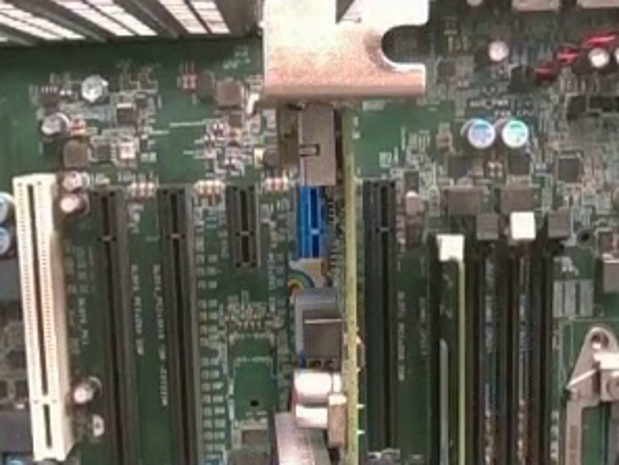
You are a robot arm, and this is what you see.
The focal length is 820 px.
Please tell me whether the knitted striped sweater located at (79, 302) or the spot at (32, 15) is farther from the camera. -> No knitted striped sweater in view
Give me the depth of the motherboard located at (165, 136). [centimetres] -> 24.5 centimeters
distance camera the spot at (28, 432)
[centimetres] -> 25.0 centimeters
